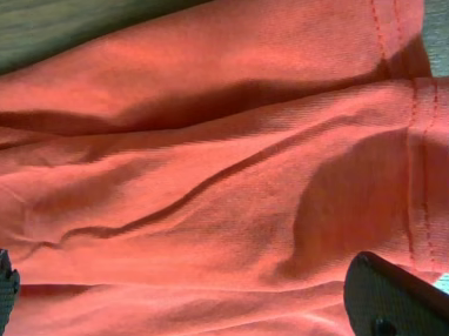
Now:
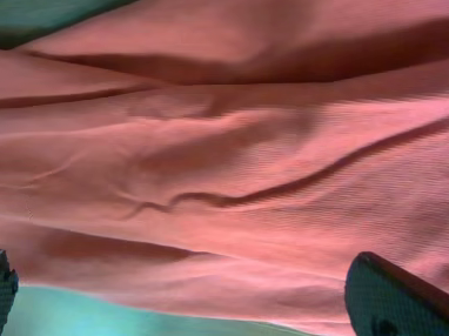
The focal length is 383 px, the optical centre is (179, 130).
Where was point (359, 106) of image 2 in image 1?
[198, 146]
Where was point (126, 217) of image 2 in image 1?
[22, 259]
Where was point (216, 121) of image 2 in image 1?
[94, 165]
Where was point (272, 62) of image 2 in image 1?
[136, 115]
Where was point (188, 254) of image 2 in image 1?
[85, 288]
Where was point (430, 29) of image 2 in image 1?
[242, 88]
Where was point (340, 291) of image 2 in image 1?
[220, 301]
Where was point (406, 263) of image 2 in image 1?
[251, 266]
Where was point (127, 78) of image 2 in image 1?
[17, 133]
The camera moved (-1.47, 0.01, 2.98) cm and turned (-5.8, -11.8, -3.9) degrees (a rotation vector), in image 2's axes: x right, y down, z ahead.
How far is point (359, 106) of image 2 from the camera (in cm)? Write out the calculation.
Same point in image 1: (198, 146)
Lens distortion: small
With the camera's turn undone = (198, 146) rotated by (5.8, 11.8, 3.9) degrees = (279, 111)
Shift in x = 279 - 359 = -80 px
Pixels from centre = 279 - 179 = 100 px
Depth = (focal length × move right - pixels from centre × move ahead) / shift = (383 × (-1.47) - 100 × 2.98) / (-80) = (-563.01 - 298) / (-80) = -861.01 / (-80) = 10.8 cm
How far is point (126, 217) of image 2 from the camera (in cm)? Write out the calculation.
Same point in image 1: (22, 259)
Lens distortion: small
With the camera's turn undone = (22, 259) rotated by (5.8, 11.8, 3.9) degrees = (105, 203)
Shift in x = 105 - 126 = -21 px
Pixels from centre = 105 - 179 = -74 px
Depth = (focal length × move right - pixels from centre × move ahead) / shift = (383 × (-1.47) - (-74) × 2.98) / (-21) = (-563.01 - (-220.52)) / (-21) = -342.49 / (-21) = 16.3 cm
